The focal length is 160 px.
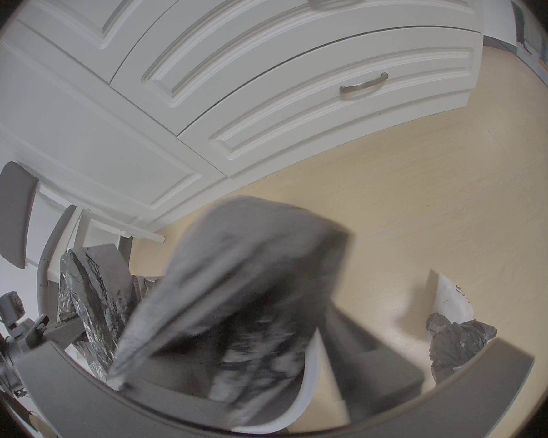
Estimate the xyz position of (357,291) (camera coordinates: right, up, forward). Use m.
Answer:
(0.167, -0.145, 0.287)

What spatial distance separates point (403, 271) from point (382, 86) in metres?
0.38

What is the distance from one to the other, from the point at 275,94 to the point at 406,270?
1.371 ft

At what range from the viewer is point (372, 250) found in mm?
298

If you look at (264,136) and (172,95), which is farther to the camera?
(264,136)

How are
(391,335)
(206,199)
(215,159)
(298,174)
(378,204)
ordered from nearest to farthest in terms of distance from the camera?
(391,335), (378,204), (215,159), (298,174), (206,199)

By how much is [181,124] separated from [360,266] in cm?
47.1

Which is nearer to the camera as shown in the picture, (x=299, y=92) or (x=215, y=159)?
(x=299, y=92)

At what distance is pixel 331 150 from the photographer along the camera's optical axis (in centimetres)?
41.2

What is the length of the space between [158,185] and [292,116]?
43.2cm

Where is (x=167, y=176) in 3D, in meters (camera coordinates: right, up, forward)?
(-0.306, 0.122, 0.404)

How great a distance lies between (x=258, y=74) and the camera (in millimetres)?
219

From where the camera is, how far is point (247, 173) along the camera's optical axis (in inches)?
18.11

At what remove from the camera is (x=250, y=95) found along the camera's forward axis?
0.826ft

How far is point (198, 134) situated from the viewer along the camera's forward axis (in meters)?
0.31

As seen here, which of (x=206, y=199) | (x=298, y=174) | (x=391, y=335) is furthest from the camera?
(x=206, y=199)

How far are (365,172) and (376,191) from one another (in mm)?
56

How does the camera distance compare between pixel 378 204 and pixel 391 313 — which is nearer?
pixel 391 313

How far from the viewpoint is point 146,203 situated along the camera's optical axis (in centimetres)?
49.4

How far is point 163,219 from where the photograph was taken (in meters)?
0.63

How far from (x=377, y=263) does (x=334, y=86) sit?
0.36 meters

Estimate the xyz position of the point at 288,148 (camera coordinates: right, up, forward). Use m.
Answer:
(0.038, 0.181, 0.397)

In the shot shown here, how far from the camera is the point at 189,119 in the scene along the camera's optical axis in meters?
0.27
